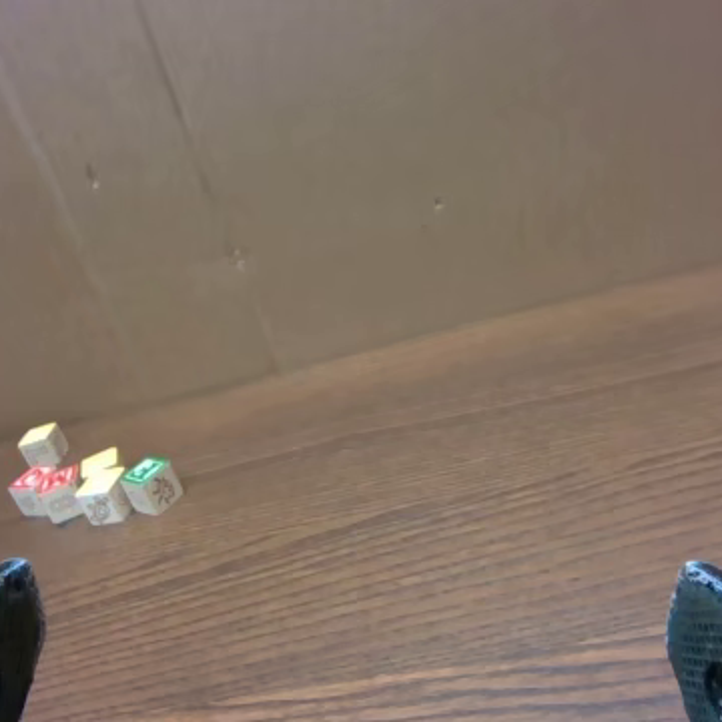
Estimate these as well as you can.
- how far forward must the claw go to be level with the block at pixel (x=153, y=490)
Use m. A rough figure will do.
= 0.33
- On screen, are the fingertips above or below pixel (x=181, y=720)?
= above
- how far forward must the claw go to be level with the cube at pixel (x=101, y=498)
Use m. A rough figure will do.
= 0.33
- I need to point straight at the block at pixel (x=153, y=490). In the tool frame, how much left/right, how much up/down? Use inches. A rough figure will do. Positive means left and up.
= [6, -9]
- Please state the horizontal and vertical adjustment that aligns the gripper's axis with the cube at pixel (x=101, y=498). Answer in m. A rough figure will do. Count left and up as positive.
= [0.19, -0.23]
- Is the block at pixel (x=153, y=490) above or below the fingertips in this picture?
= above
